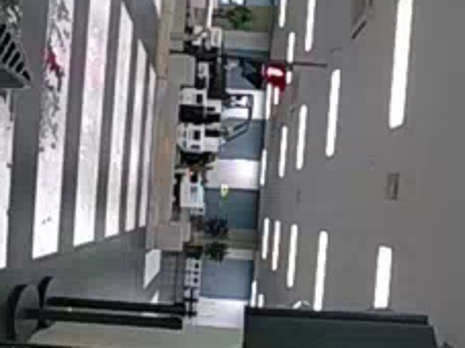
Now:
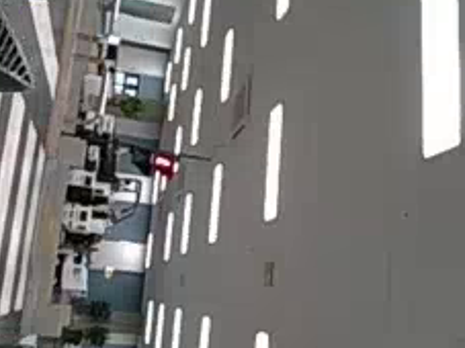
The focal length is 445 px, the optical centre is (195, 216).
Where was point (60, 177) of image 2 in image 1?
[172, 97]
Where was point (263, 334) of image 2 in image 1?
[386, 249]
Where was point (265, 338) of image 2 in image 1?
[388, 253]
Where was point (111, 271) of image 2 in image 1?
[226, 189]
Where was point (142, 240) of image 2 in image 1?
[256, 157]
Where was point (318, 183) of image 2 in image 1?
[457, 79]
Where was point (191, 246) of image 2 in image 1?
[307, 161]
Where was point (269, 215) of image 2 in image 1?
[395, 122]
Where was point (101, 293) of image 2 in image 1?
[218, 211]
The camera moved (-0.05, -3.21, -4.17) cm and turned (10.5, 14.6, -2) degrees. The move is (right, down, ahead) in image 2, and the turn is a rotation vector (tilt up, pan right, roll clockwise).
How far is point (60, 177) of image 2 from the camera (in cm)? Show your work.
In image 1: (172, 97)
Lens distortion: small
Corrected for the turn = (172, 97) rotated by (-10.5, -14.6, 2) degrees = (59, 175)
Parallax in y = 175 - 177 = -2 px, too small to triangulate
Depth ≈ 682.0 cm
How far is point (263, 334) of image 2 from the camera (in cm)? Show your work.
In image 1: (386, 249)
Lens distortion: small
Corrected for the turn = (386, 249) rotated by (-10.5, -14.6, 2) degrees = (263, 333)
Parallax in y = 333 - 334 = -1 px, too small to triangulate
Depth ≈ 437.4 cm
